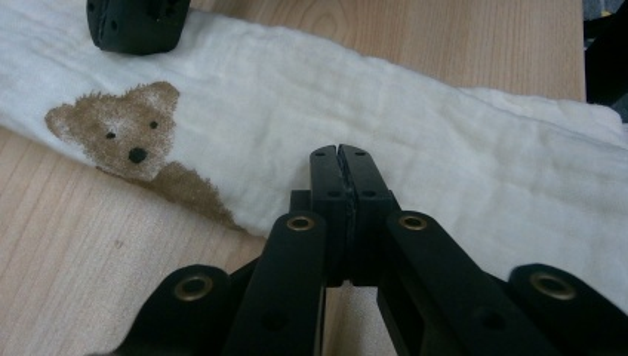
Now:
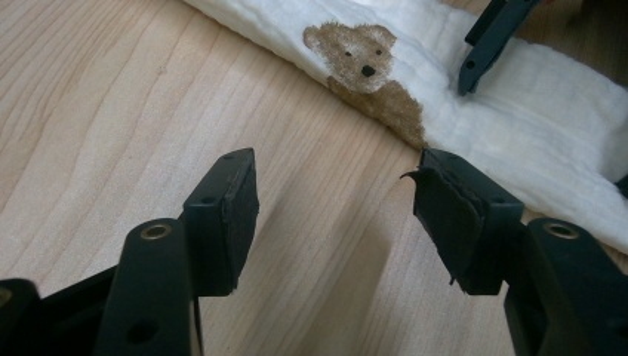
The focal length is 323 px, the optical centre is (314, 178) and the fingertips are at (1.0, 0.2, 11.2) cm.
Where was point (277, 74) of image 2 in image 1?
[58, 164]
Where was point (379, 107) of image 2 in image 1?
[168, 195]
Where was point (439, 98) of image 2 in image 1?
[245, 169]
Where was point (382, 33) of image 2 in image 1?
[159, 94]
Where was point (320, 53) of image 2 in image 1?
[74, 140]
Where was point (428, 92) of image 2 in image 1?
[228, 165]
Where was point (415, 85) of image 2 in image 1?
[207, 160]
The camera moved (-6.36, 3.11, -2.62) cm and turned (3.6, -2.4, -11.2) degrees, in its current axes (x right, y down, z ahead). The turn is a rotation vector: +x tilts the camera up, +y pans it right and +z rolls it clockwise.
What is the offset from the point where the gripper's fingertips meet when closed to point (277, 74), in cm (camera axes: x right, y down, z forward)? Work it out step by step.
In image 1: (58, 164)
Lens distortion: small
With the camera's turn undone = (58, 164) rotated by (-3.6, 2.4, 11.2) degrees = (86, 138)
Parallax in x = 86 - 277 = -191 px
Pixels from centre = 86 - 314 = -228 px
Depth = (focal length * move right - pixels from centre * move ahead) / parallax = (323 * (-6.36) - (-228) * (-2.62)) / (-191) = (-2054.28 - 597.36) / (-191) = -2651.64 / (-191) = 13.9 cm
Right of the camera = (x - centre x) * depth / focal length = (277 - 314) * 13.9 / 323 = -1.6 cm
Down from the camera = (y - centre y) * depth / focal length = (74 - 178) * 13.9 / 323 = -4.5 cm
From the fingertips = (right, down, depth) - fingertips = (-1.6, -4.5, 13.9) - (1.0, 0.2, 11.2) = (-2.6, -4.7, 2.7) cm
If I closed now, would that point be between the fingertips? no
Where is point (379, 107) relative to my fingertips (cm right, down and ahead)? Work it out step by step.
In image 1: (168, 195)
Lens distortion: small
With the camera's turn undone = (168, 195) rotated by (-3.6, 2.4, 11.2) degrees = (181, 188)
Parallax in x = 181 - 379 = -198 px
Pixels from centre = 181 - 314 = -133 px
Depth = (focal length * move right - pixels from centre * move ahead) / parallax = (323 * (-6.36) - (-133) * (-2.62)) / (-198) = (-2054.28 - 348.46) / (-198) = -2402.74 / (-198) = 12.1 cm
Right of the camera = (x - centre x) * depth / focal length = (379 - 314) * 12.1 / 323 = 2.4 cm
Down from the camera = (y - centre y) * depth / focal length = (107 - 178) * 12.1 / 323 = -2.7 cm
From the fingertips = (right, down, depth) - fingertips = (2.4, -2.7, 12.1) - (1.0, 0.2, 11.2) = (1.4, -2.9, 0.9) cm
If I closed now, would that point be between the fingertips? no
